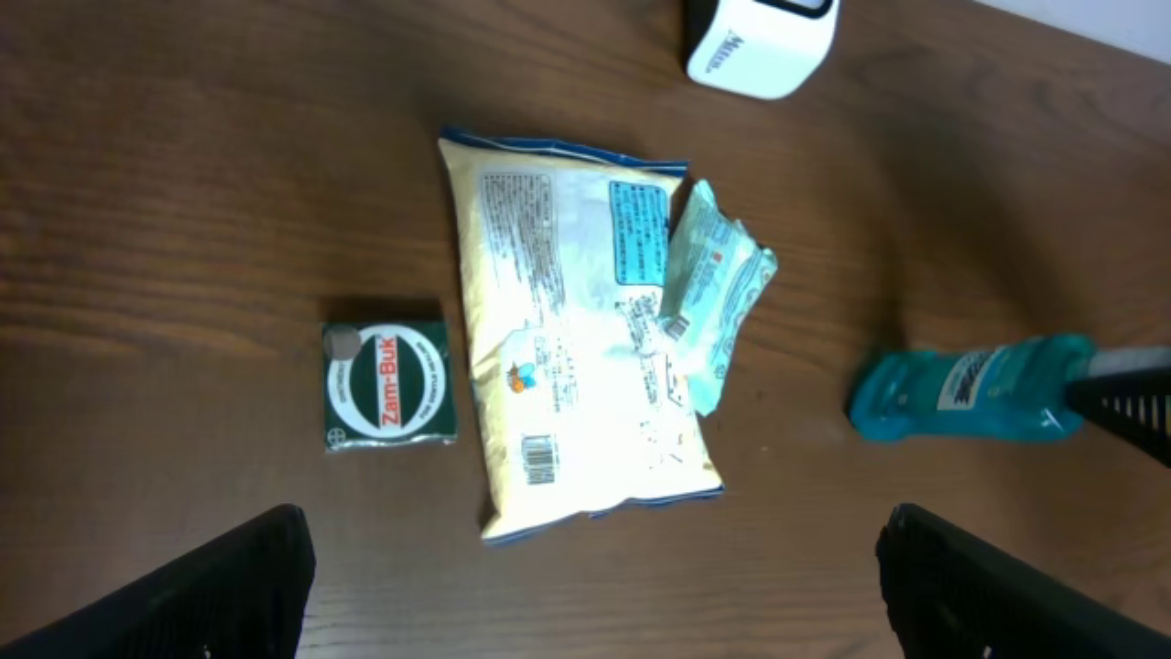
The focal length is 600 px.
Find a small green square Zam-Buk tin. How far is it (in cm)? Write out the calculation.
Pixel: (388, 357)
Opposite edges: (325, 387), (451, 383)
Apparent span = sqrt((451 - 325)^2 + (387 - 383)^2) = 126 px
True span ≈ 5.9 cm
Depth = focal length * true span / apparent span = 600 * 5.9 / 126 = 28.1 cm
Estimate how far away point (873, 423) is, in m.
0.402
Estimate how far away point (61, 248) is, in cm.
27.6
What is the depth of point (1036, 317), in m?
0.506
